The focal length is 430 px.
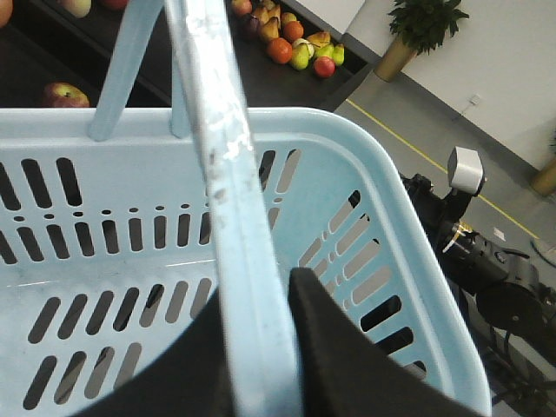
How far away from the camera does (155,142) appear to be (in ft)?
0.78

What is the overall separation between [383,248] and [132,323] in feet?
0.61

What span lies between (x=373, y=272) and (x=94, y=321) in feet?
0.64

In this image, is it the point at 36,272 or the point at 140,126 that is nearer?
the point at 140,126

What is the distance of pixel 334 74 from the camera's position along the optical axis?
66.90 inches

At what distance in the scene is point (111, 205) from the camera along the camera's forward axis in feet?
0.90

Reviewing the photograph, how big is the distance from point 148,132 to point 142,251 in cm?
12.1

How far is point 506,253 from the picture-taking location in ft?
1.47

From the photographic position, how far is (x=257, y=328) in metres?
0.08

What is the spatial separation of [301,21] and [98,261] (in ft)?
5.58

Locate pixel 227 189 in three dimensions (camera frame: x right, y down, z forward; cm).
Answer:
(-0.9, 0.0, 9.7)

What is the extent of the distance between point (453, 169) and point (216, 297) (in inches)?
15.38

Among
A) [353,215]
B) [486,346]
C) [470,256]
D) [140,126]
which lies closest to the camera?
[140,126]

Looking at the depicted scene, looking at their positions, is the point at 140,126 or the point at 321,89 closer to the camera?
the point at 140,126

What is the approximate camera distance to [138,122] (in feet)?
0.75

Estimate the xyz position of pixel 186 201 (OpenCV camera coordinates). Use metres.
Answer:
(-0.055, 0.007, 0.290)

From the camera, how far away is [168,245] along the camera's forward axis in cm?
32.7

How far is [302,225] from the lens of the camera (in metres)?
0.32

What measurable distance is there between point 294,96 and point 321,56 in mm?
340

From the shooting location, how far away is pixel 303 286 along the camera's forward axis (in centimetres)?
10.2

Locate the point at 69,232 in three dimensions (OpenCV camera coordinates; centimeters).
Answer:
(-13.2, 2.7, 28.8)

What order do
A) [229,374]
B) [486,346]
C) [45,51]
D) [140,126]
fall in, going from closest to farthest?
[229,374], [140,126], [486,346], [45,51]
